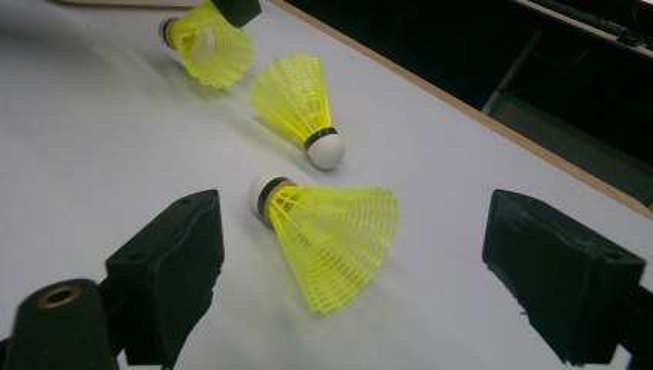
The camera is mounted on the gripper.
Which is the more distant of the held shuttlecock seen at x=208, y=39 and the spot at x=521, y=346? Answer in a sentence.
The held shuttlecock seen at x=208, y=39, it's more distant.
distance the held shuttlecock seen at x=208, y=39 and the spot at x=567, y=158
Answer in a sentence.
I get 1709 mm.
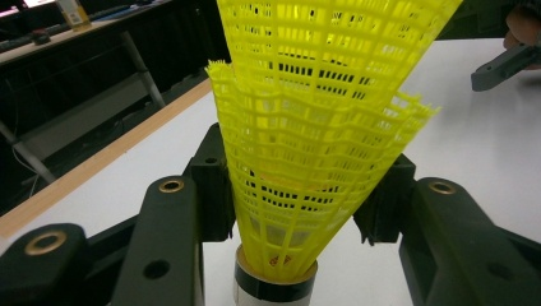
Which is the more distant of the spot at x=3, y=121 and the spot at x=139, y=38? Answer in a sentence.
The spot at x=139, y=38, it's more distant.
distance the spot at x=3, y=121 and the spot at x=319, y=268
Answer in a sentence.
I get 1650 mm.
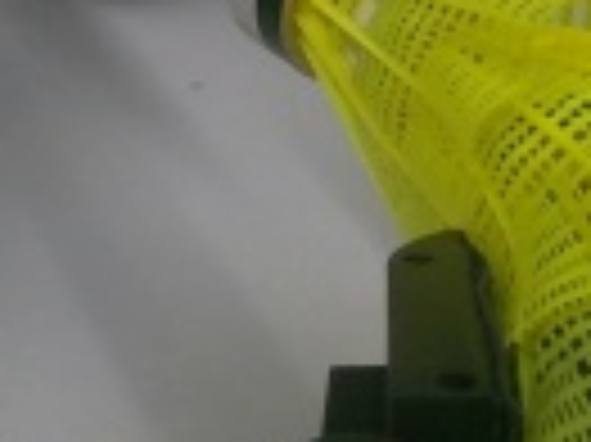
Which is the more distant of the spot at x=349, y=92 and the spot at x=146, y=340? Answer in a sentence.
The spot at x=146, y=340, it's more distant.
distance the spot at x=349, y=92 and the spot at x=245, y=399
Answer in a sentence.
I get 61 mm.
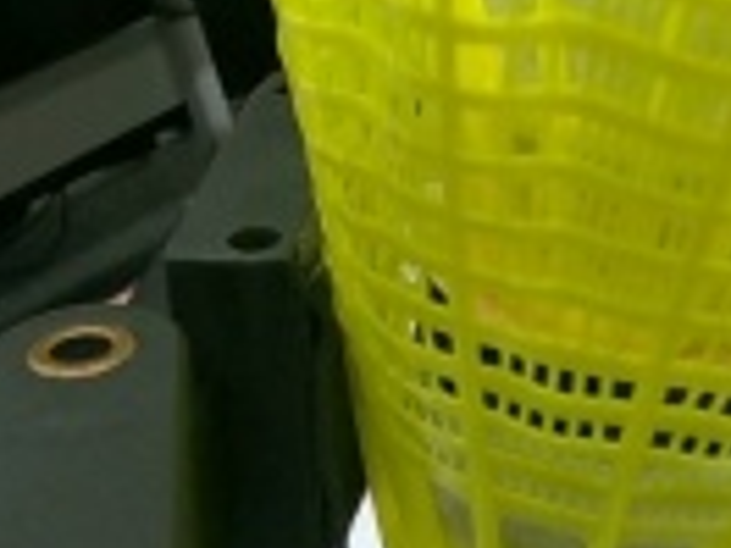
Which is the more distant of the spot at x=146, y=257 and the spot at x=91, y=401? Answer in a sentence.
The spot at x=146, y=257, it's more distant.
distance the spot at x=152, y=451 and the spot at x=240, y=168
Answer in a sentence.
I get 32 mm.
